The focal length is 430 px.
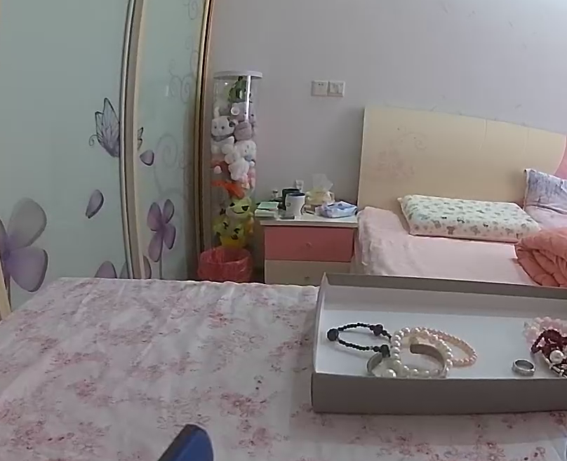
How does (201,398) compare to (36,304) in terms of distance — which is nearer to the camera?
(201,398)

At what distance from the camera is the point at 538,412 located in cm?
27.3

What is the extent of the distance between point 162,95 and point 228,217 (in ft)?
2.413

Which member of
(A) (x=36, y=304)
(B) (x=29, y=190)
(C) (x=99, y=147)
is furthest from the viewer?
(C) (x=99, y=147)

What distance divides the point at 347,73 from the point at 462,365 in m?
2.134

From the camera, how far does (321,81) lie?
225.7 centimetres

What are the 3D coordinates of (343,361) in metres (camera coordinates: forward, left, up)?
(0.360, -0.051, -0.114)

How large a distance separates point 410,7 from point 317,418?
236.9cm

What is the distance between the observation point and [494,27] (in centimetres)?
206.3

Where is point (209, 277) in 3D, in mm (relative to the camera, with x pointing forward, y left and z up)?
(2052, 359, -214)

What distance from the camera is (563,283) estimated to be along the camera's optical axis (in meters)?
1.196

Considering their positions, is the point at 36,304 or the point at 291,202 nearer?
the point at 36,304

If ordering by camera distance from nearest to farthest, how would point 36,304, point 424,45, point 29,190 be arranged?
point 36,304 → point 29,190 → point 424,45

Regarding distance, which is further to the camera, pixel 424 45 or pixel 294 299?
pixel 424 45

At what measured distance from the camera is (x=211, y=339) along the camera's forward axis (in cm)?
40.7

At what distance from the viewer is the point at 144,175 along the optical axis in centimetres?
168.7

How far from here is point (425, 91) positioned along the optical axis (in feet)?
7.240

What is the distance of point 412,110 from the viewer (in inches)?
86.64

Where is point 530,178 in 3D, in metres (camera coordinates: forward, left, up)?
(2.074, -1.315, 0.331)

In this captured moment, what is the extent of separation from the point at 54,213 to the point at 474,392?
3.885 feet

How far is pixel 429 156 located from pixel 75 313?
6.809ft

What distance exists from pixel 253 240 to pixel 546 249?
4.618ft

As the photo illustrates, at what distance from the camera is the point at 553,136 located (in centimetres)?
209.8
